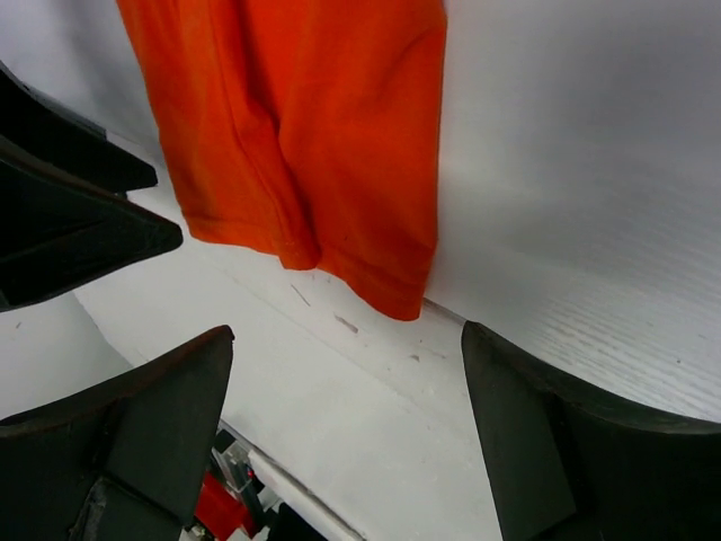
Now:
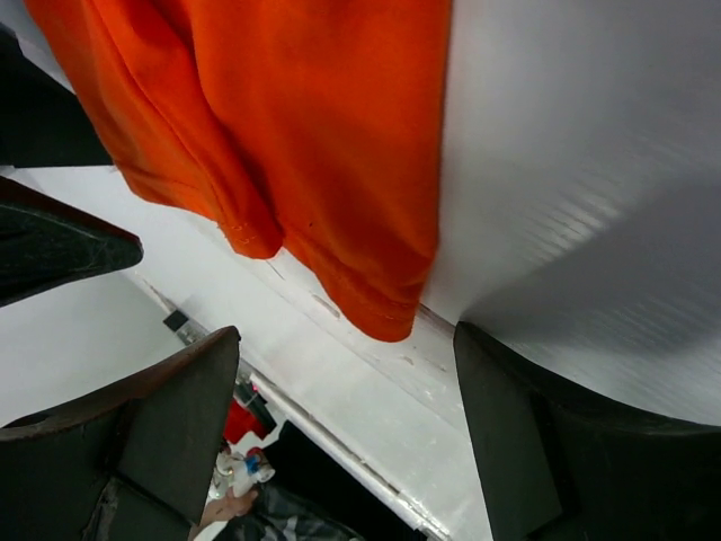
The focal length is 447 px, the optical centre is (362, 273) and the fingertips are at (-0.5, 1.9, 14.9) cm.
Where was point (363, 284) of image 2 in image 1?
[384, 276]
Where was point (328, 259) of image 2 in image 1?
[356, 264]
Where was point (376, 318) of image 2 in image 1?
[393, 301]
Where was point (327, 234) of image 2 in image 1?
[358, 241]
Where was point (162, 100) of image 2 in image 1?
[254, 151]
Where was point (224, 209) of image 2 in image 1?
[283, 226]
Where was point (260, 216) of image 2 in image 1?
[307, 238]
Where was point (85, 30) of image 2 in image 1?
[196, 114]
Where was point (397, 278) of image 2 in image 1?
[408, 266]
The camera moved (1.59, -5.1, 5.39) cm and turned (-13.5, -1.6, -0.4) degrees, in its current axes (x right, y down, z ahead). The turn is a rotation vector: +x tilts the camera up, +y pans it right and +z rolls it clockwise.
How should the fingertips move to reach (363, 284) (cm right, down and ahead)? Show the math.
Match in image 1: (384, 276)
Lens distortion: small
Corrected for the turn = (384, 276) rotated by (13.5, 1.6, 0.4) degrees = (398, 169)
Parallax in y = 169 − 284 = -115 px
Pixels from centre = 169 − 273 = -104 px
Depth = (focal length × move down − pixels from centre × move ahead) / parallax = (447 × (-5.1) − (-104) × 5.39) / (-115) = (-2279.7 − (-560.56)) / (-115) = -1719.14 / (-115) = 14.9 cm
Right of the camera = (x − centre x) × depth / focal length = (363 − 362) × 14.9 / 447 = 0.0 cm
Down from the camera = (y − centre y) × depth / focal length = (284 − 273) × 14.9 / 447 = 0.4 cm
From the fingertips = (right, down, depth) − fingertips = (0.0, 0.4, 14.9) − (-0.5, 1.9, 14.9) = (0.5, -1.5, 0.0) cm
Would closing now pinch that exact spot? maybe
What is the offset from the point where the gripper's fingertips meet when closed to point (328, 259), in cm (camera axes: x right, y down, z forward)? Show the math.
Match in image 1: (356, 264)
Lens distortion: small
Corrected for the turn = (356, 264) rotated by (13.5, 1.6, 0.4) degrees = (369, 156)
Parallax in y = 156 − 259 = -103 px
Pixels from centre = 156 − 273 = -117 px
Depth = (focal length × move down − pixels from centre × move ahead) / parallax = (447 × (-5.1) − (-117) × 5.39) / (-103) = (-2279.7 − (-630.63)) / (-103) = -1649.07 / (-103) = 16.0 cm
Right of the camera = (x − centre x) × depth / focal length = (328 − 362) × 16.0 / 447 = -1.2 cm
Down from the camera = (y − centre y) × depth / focal length = (259 − 273) × 16.0 / 447 = -0.5 cm
From the fingertips = (right, down, depth) − fingertips = (-1.2, -0.5, 16.0) − (-0.5, 1.9, 14.9) = (-0.7, -2.4, 1.1) cm
Would closing now pinch that exact spot? no
